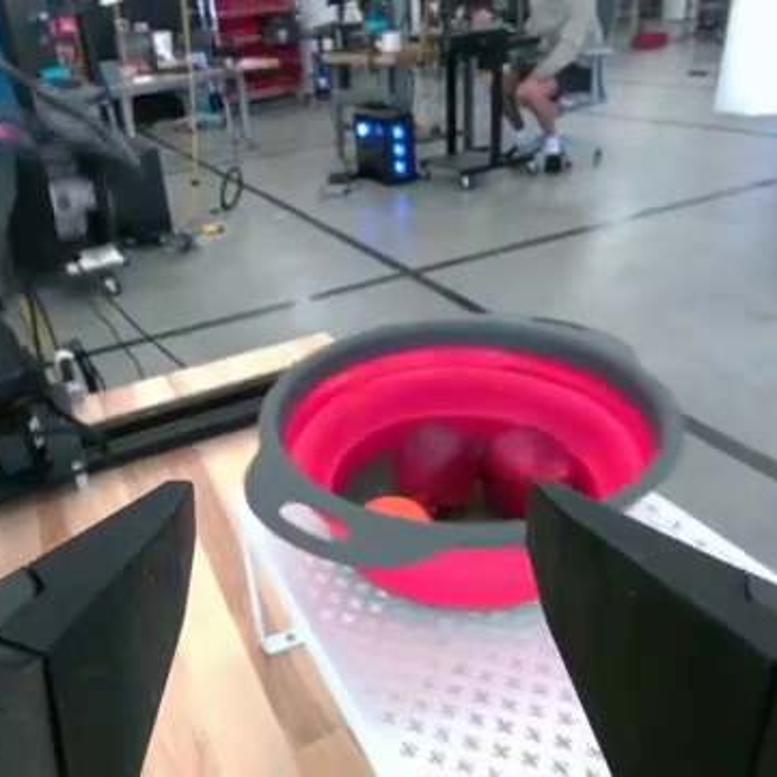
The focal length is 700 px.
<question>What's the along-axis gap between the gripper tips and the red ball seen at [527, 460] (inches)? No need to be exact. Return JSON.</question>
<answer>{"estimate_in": 10}</answer>
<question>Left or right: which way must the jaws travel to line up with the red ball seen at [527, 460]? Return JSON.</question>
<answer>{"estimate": "right"}</answer>
